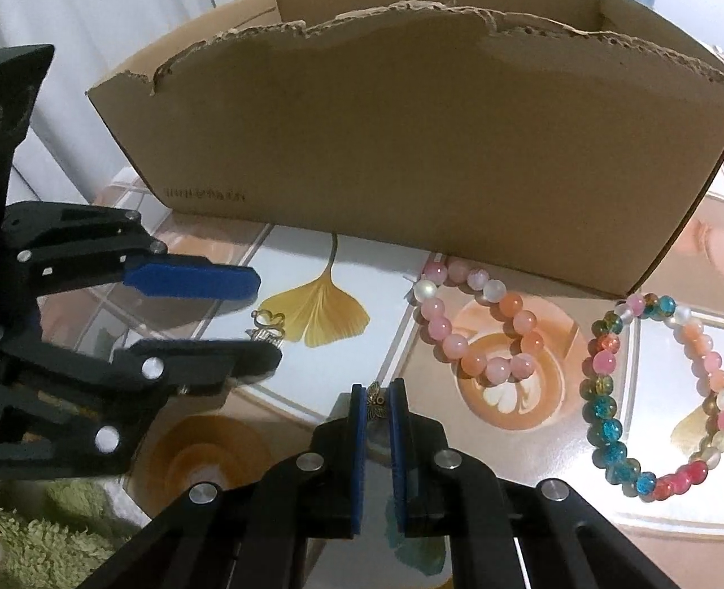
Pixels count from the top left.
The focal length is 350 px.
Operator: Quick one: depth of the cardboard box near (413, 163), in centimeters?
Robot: About 12.0 centimeters.
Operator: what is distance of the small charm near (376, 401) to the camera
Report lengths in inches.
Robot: About 5.1 inches.
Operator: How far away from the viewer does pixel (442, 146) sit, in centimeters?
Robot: About 10.9 centimeters.
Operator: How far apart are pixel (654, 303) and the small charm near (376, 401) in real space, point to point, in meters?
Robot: About 0.134 meters.
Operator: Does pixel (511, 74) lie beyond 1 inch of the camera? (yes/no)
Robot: Yes.
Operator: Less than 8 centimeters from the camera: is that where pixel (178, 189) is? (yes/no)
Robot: No.
